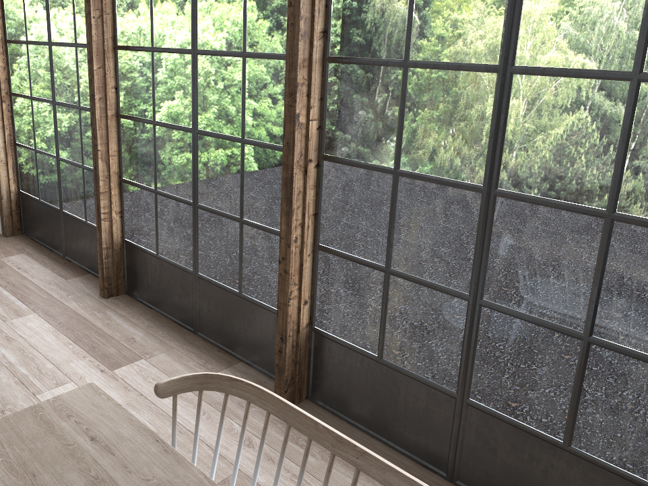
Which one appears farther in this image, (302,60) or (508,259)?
(302,60)

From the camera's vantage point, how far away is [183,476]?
145cm

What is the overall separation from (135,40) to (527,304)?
8.87ft

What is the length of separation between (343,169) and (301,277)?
57cm

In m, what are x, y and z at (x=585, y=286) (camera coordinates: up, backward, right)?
(-0.14, -2.06, 0.87)

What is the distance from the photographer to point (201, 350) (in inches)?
139

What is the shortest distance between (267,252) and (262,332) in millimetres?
468

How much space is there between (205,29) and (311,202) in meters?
1.14

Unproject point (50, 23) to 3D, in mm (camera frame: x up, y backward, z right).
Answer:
(1604, -4163, -2004)

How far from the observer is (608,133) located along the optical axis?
190cm

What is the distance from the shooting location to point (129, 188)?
3.88m

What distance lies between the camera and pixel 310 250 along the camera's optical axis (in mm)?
2841

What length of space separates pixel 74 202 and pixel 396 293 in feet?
9.72

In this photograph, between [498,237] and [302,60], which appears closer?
[498,237]

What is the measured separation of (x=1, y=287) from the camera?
165 inches

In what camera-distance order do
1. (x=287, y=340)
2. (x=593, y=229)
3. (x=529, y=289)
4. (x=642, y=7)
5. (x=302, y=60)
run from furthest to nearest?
(x=287, y=340) → (x=302, y=60) → (x=529, y=289) → (x=593, y=229) → (x=642, y=7)

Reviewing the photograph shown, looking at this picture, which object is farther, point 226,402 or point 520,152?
point 520,152

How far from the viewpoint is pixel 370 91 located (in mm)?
2455

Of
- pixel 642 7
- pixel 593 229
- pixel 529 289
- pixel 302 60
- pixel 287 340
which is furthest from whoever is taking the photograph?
pixel 287 340

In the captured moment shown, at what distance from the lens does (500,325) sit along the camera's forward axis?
2297mm

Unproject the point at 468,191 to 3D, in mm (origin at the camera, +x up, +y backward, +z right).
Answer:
(194, -2262, 539)

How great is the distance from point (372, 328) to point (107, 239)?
216cm

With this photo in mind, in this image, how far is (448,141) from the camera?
89.4 inches
